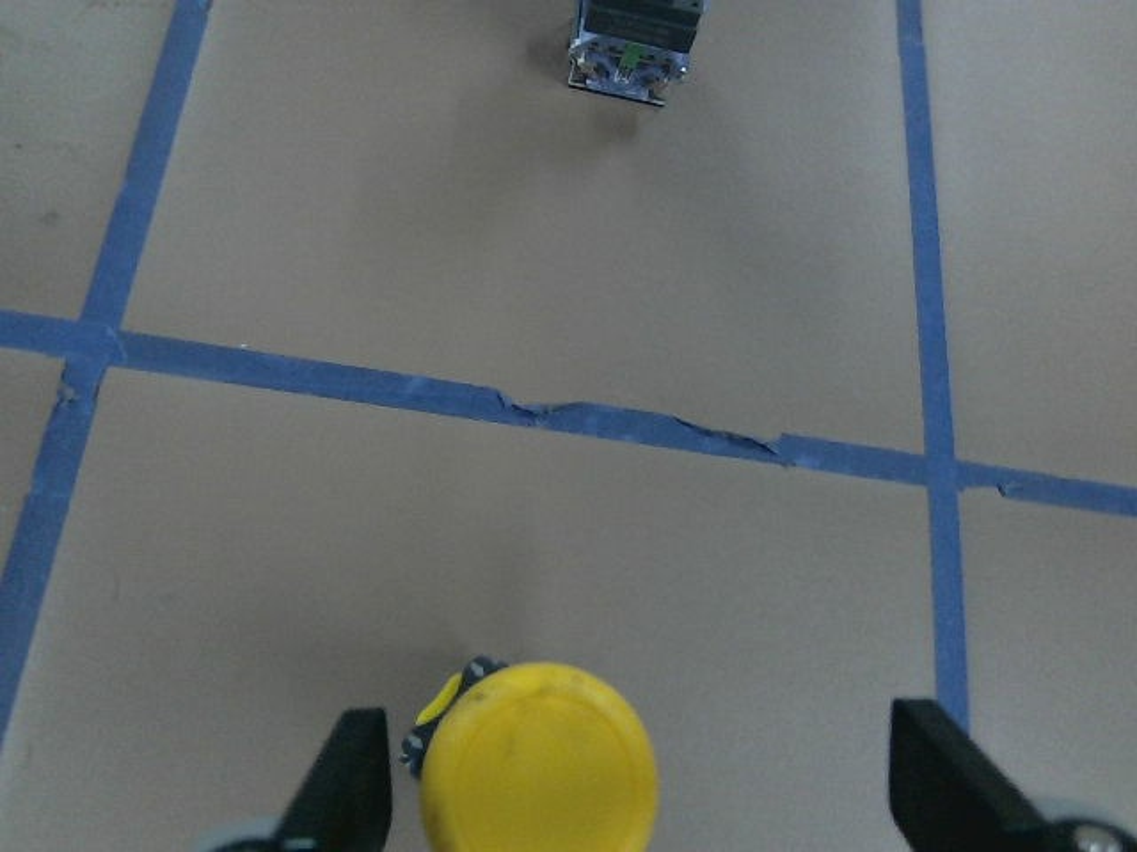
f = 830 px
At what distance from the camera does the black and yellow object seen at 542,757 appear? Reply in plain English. The depth of the black and yellow object seen at 542,757 is 15.8 cm.
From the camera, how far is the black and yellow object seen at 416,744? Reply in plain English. The distance from the camera to the black and yellow object seen at 416,744 comes out to 19.4 cm.
